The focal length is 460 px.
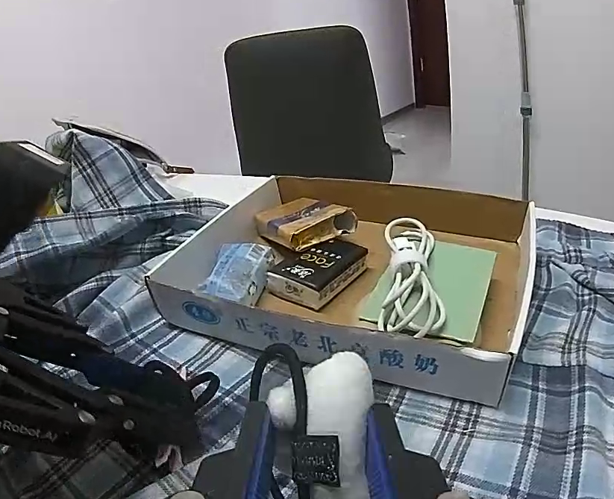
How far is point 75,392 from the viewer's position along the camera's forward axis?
0.544 feet

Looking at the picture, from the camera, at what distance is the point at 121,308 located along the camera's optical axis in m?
0.32

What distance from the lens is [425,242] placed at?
307 millimetres

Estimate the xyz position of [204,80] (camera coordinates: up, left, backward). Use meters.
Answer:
(0.848, 0.506, -2.133)

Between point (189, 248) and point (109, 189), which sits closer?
point (189, 248)

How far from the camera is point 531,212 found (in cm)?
31.6

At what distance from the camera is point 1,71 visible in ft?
4.26

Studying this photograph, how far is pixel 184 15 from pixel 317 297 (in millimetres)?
2085

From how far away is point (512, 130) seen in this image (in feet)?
4.15

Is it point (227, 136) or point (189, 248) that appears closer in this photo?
point (189, 248)

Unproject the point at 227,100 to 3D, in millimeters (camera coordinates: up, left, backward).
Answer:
(787, 411, -2296)

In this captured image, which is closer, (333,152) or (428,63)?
(333,152)

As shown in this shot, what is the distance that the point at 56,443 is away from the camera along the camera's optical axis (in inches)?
5.41

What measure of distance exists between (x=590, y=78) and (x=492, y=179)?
46.9 centimetres

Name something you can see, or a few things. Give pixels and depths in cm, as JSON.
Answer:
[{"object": "shallow cardboard box", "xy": [345, 338], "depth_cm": 24.0}, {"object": "dark chair", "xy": [307, 107], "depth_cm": 109.2}, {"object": "mop handle", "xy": [523, 55], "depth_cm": 113.5}]

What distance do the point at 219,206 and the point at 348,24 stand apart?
3.11 meters

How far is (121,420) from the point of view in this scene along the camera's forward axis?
0.582 feet

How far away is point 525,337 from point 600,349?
5.2cm
